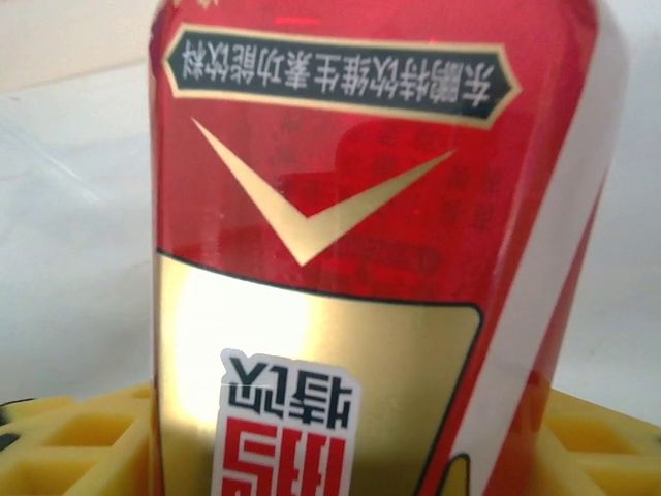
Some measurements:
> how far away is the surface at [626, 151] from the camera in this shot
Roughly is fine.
281 mm
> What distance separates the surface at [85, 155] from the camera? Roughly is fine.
482 mm
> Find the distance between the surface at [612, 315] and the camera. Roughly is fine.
241 mm
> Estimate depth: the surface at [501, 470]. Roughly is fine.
56 mm
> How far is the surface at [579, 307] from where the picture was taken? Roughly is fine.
249 mm
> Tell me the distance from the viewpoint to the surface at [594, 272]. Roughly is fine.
254 mm
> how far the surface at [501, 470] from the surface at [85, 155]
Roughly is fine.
549 mm
